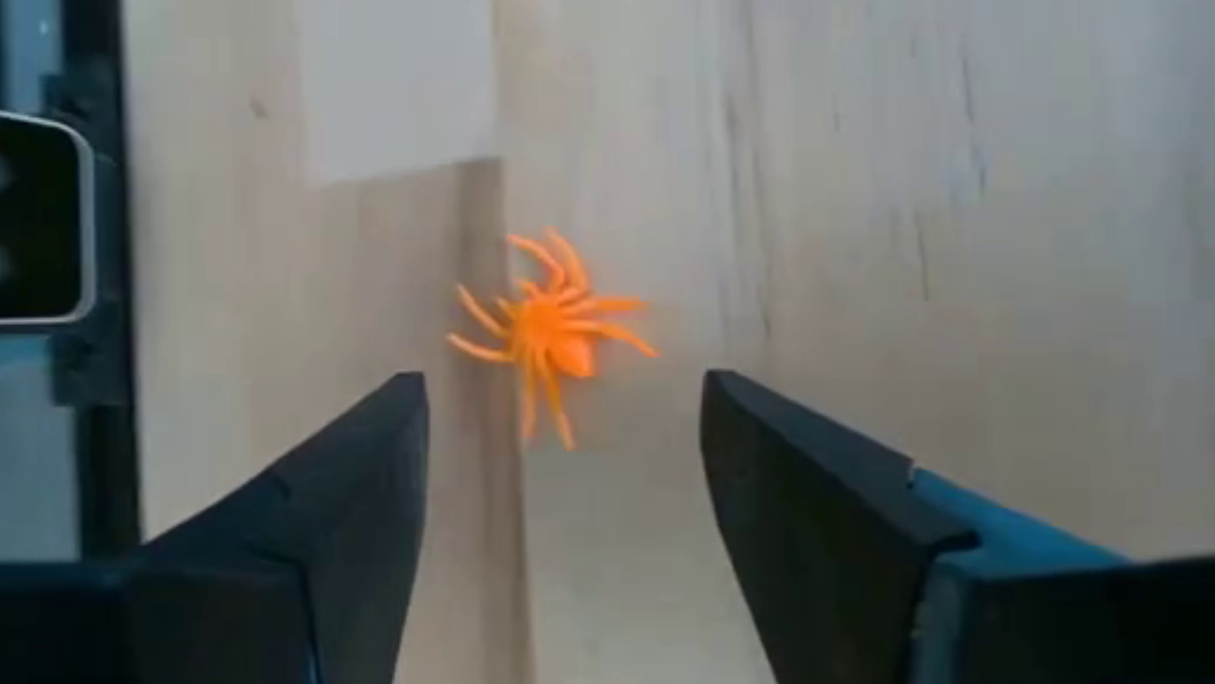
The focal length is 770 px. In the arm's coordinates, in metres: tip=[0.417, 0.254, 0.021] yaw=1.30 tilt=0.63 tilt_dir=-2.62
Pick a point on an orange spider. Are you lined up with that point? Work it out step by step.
Orange spider: at (551, 334)
Going straight down, the gripper lands at: (623, 394)
Error right in the picture ≈ -0.012 m
Error up in the picture ≈ 0.010 m
Picture right, in the arm's axes = (cos(yaw), sin(yaw)) = (cos(1.30), sin(1.30)) = (0.267, 0.964)
Picture up, in the arm's axes = (-sin(yaw), cos(yaw)) = (-0.964, 0.267)
Move = error right × picture right + error up × picture up = -0.012 × (0.267, 0.964) + 0.010 × (-0.964, 0.267) = (-0.013, -0.009) m
Target = tip + move = (0.417, 0.254) + (-0.013, -0.009) = (0.404, 0.245) m
Length of the move = √((-0.013)² + (-0.009)²) = 0.016 m
Lined up (within 0.02 m)? 0.016 < 0.02, so yes
